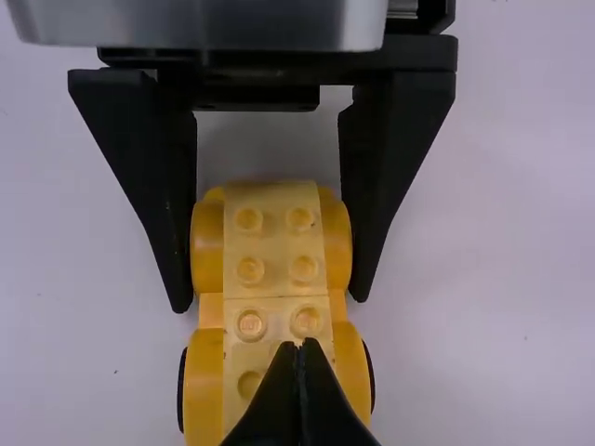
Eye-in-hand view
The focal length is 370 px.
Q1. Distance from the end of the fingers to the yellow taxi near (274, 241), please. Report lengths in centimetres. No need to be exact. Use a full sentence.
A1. The separation between the fingertips and the yellow taxi near (274, 241) measures 4 cm.

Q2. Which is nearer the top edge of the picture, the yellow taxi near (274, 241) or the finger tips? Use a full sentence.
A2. The yellow taxi near (274, 241) is nearer the top of the picture than the finger tips.

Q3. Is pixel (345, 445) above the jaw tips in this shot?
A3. No.

